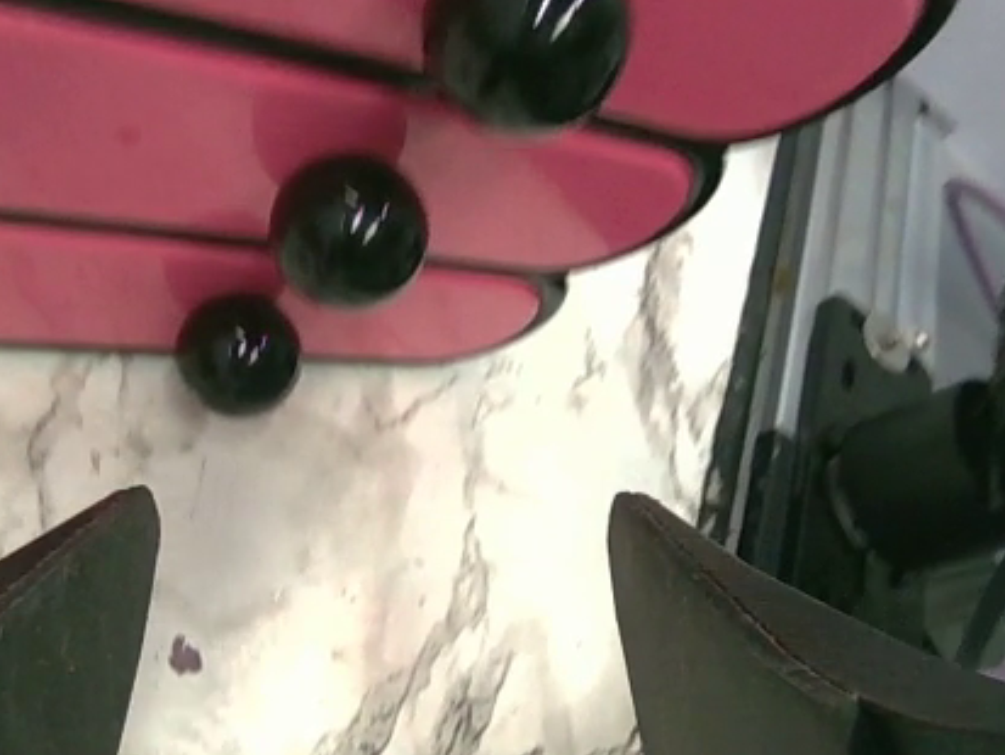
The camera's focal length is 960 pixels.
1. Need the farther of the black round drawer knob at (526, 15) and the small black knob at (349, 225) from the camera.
The small black knob.
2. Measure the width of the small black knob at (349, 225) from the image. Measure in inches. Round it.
The small black knob at (349, 225): about 1 inch.
